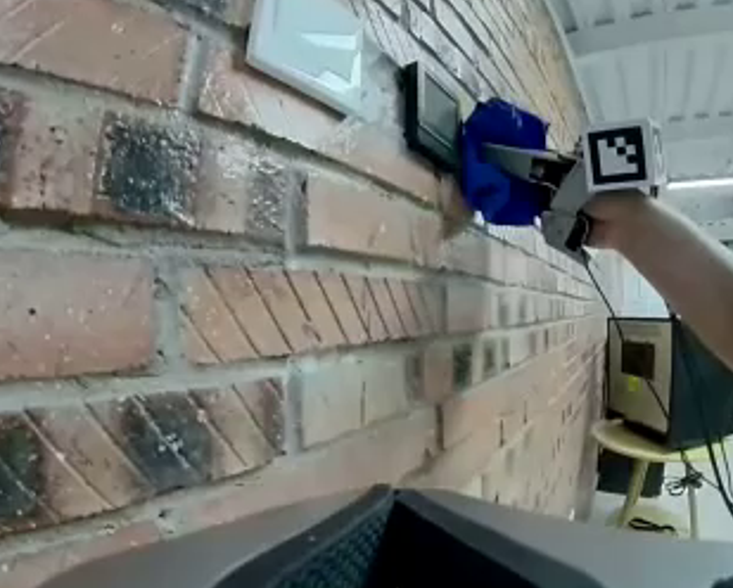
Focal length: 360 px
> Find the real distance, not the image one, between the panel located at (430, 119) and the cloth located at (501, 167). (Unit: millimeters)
approx 114 mm
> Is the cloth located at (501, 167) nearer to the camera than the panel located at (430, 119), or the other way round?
That's the panel.
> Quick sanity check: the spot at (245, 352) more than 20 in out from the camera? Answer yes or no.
No
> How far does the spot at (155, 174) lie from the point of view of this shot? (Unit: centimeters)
The camera is 14.8 cm from the spot at (155, 174).
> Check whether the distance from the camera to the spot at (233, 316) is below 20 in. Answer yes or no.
Yes
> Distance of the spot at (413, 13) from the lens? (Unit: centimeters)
The spot at (413, 13) sits about 33.1 cm away.
